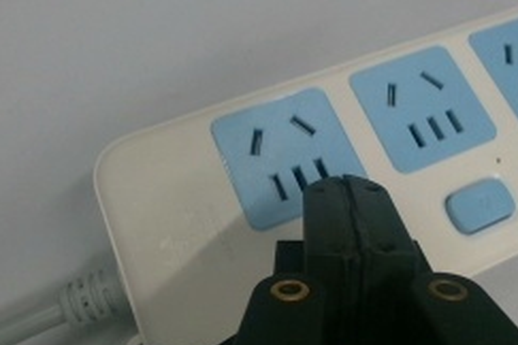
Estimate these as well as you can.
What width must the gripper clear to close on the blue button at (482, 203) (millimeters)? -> 12 mm
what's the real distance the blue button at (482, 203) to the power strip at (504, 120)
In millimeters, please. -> 28 mm
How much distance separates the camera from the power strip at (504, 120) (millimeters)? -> 136 mm
